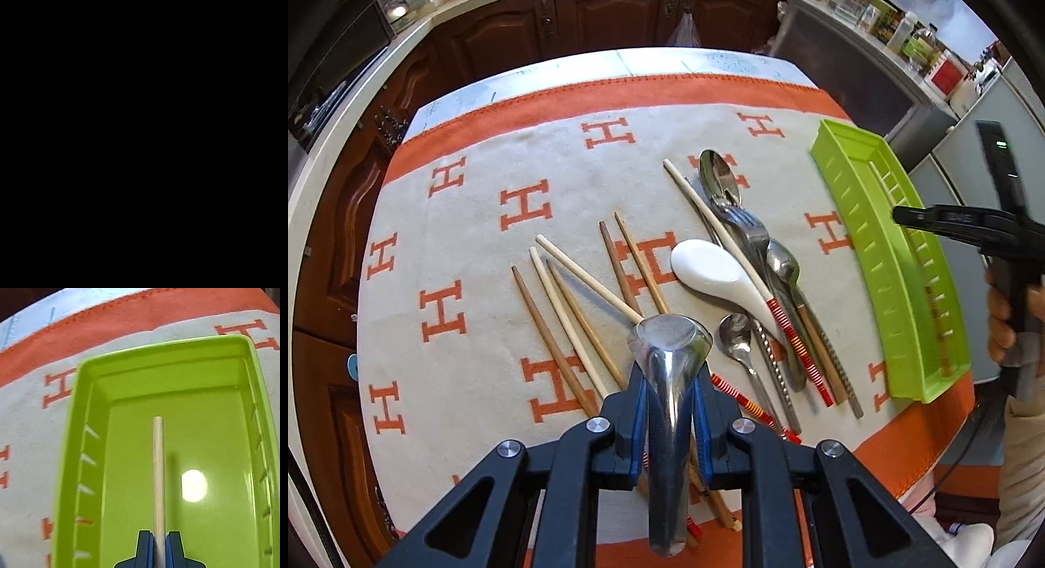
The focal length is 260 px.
Query: How far back from the lens is the spot at pixel column 118, row 411?
Result: Approx. 0.219 meters.
Query: How far off is the spot at pixel column 211, row 372 from whoever took this picture?
Result: Approx. 0.191 meters.
Query: Guess how far the spot at pixel column 171, row 329 is from the lens.
Result: Approx. 0.251 meters.
Query: Measure the straight-line distance from the spot at pixel column 38, row 336 to the spot at pixel column 222, row 325.
Result: Approx. 0.236 meters.
Query: Of the two, the spot at pixel column 76, row 289 and the spot at pixel column 222, row 325, which one is farther back?
Result: The spot at pixel column 76, row 289.
Query: Which is nearer to the camera, would you say: the spot at pixel column 220, row 424 or the spot at pixel column 38, row 336?
Result: The spot at pixel column 220, row 424.
Query: Roughly how far is the spot at pixel column 211, row 372 from the spot at pixel column 171, row 329 in the actual scene?
Result: Approx. 0.086 meters.
Query: If I drew a straight line from the spot at pixel column 220, row 424 to the spot at pixel column 118, row 411, how long would it be?
Result: Approx. 0.084 meters.
